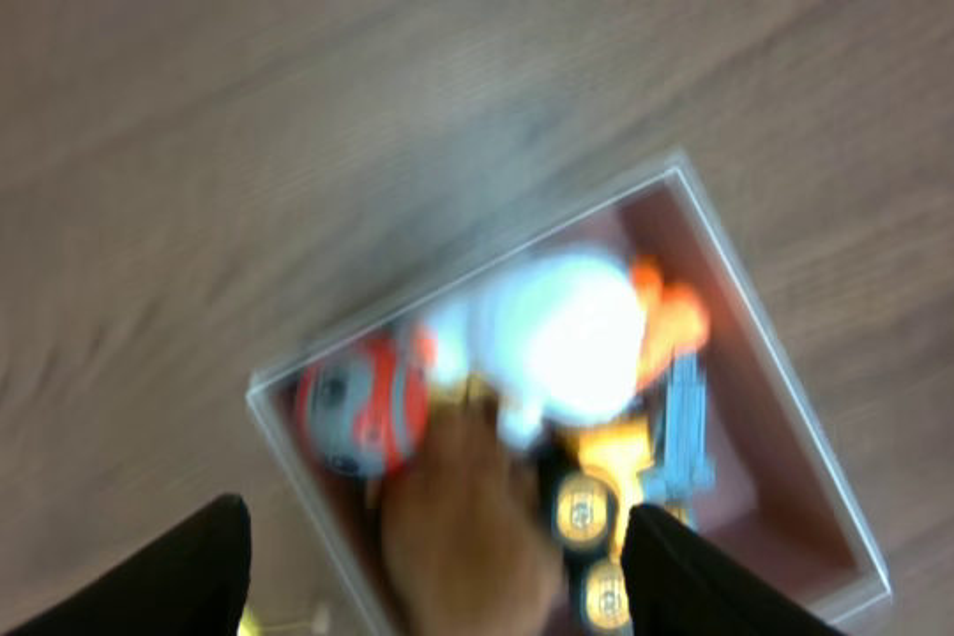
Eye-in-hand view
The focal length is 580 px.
Input: Estimate the sideways and vertical offset of the brown toy near (470, 555) from the gripper's line of sight. No need to be exact. Write numbers in words.
Output: right by one centimetre and down by thirteen centimetres
Input: Which way is the white duck toy near (541, 327), left or right of the gripper jaws?
Output: right
Input: 30 centimetres forward along the gripper axis — would that still leave it short of the white duck toy near (541, 327)? (Y/N)
Output: N
Input: The brown toy near (470, 555) — how far ahead of the fingertips along the approach axis? No need to be exact. Write numbers in words.
Output: ten centimetres
